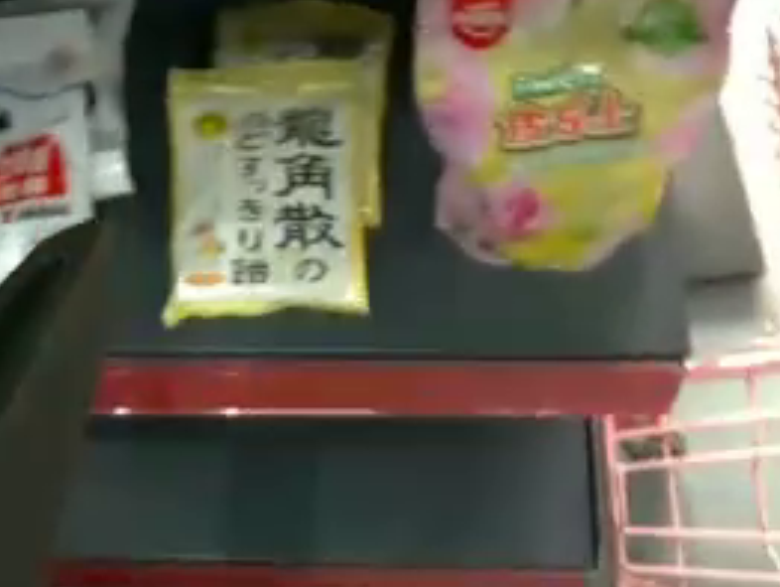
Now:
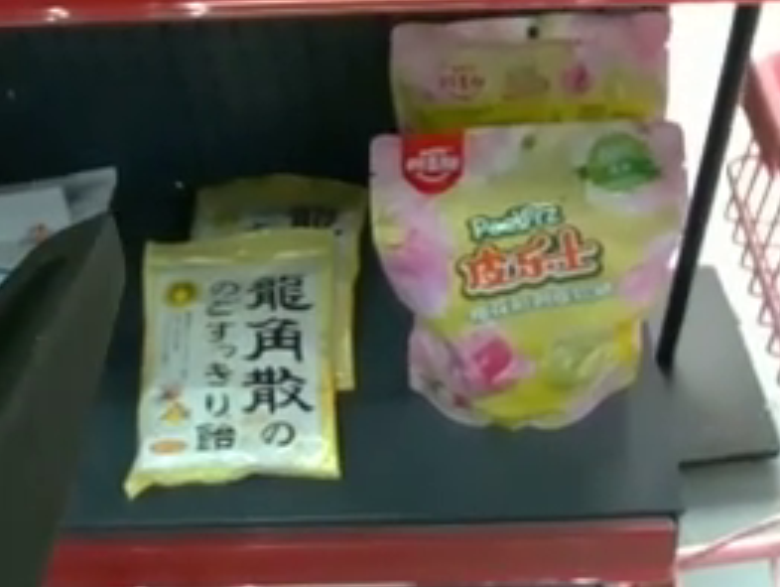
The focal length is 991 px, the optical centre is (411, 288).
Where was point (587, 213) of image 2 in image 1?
[630, 74]
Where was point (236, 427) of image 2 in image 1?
[269, 262]
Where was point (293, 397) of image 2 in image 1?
[323, 234]
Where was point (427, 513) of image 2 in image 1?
[451, 350]
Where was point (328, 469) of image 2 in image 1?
[358, 304]
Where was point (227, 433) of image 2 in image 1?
[261, 268]
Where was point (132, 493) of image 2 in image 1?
[170, 322]
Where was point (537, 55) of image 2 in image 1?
out of view
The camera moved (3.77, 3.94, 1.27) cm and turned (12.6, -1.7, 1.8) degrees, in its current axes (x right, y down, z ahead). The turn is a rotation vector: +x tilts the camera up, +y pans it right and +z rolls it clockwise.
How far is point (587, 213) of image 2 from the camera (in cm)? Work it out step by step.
In image 1: (630, 74)
Lens distortion: small
Without the rotation = (630, 74) rotated by (-12.6, 1.7, -1.8) degrees = (652, 287)
Disparity in y = 287 - 213 = 74 px
Pixels from centre = 287 - 288 = -1 px
Depth = (focal length * move down - pixels from centre * move ahead) / disparity = (991 * 3.94 - (-1) * 1.27) / 74 = (3904.54 - (-1.27)) / 74 = 3905.81 / 74 = 52.8 cm
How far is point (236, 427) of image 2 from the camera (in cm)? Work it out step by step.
In image 1: (269, 262)
Lens distortion: small
Without the rotation = (269, 262) rotated by (-12.6, 1.7, -1.8) degrees = (299, 486)
Disparity in x = 299 - 236 = 63 px
Pixels from centre = 299 - 411 = -112 px
Depth = (focal length * move right - pixels from centre * move ahead) / disparity = (991 * 3.77 - (-112) * 1.27) / 63 = (3736.07 - (-142.24)) / 63 = 3878.31 / 63 = 61.6 cm
